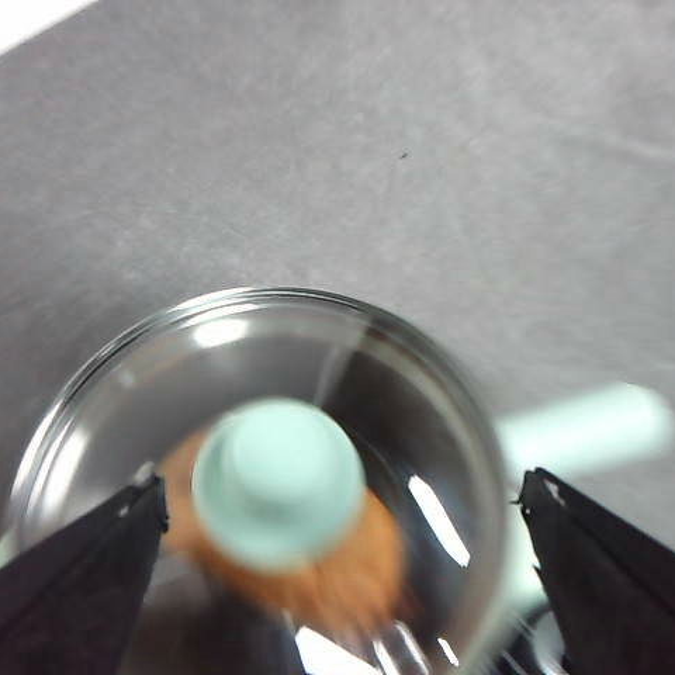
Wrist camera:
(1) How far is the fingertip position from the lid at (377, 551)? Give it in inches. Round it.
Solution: 4 inches.
